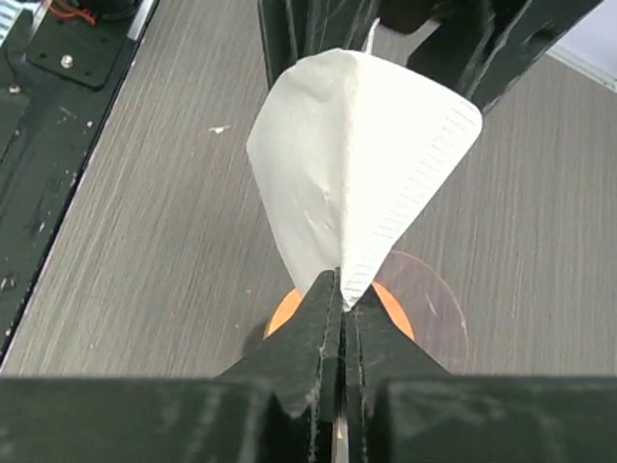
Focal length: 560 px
Operator: If I'm looking through this camera, how far away is the spot at pixel column 446, row 130 (inches)? Reply in plain English.
Robot: About 5.3 inches from the camera.
Operator: distance camera the spot at pixel column 70, row 52
Measure in inches. Reply in plain English.
Robot: About 21.2 inches.
Operator: What's farther from the viewpoint: the spot at pixel column 34, row 353 or the spot at pixel column 464, row 25? Reply in plain English.
Robot: The spot at pixel column 34, row 353 sits farther back.
Operator: What depth would a depth sensor at the camera report for the spot at pixel column 483, row 190 (inches)? Reply in plain English.
Robot: Roughly 26.8 inches.
Operator: Out of the spot at pixel column 347, row 105 and the spot at pixel column 527, row 246, which is closer in? Reply in plain English.
Robot: That would be the spot at pixel column 347, row 105.
Operator: Give an estimate of the distance between the spot at pixel column 347, row 105 and the spot at pixel column 464, row 25. Measure in inches. Reply in plain English.
Robot: Straight line: 2.6 inches.
